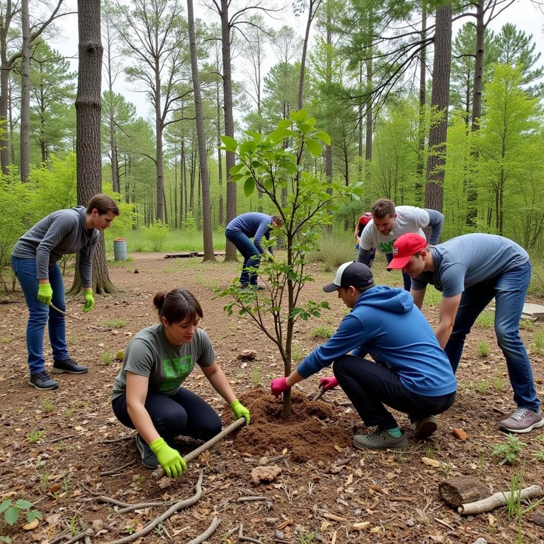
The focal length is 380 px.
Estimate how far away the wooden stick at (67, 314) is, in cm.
345.6
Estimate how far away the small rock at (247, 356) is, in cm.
391.2
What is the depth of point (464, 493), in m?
1.722
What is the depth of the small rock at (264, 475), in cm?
193.5
